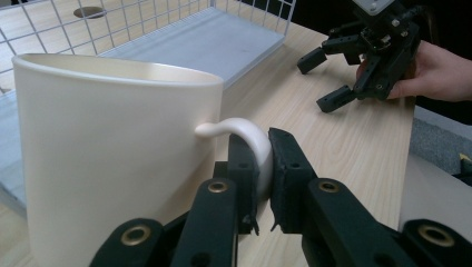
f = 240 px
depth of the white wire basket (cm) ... 36.9
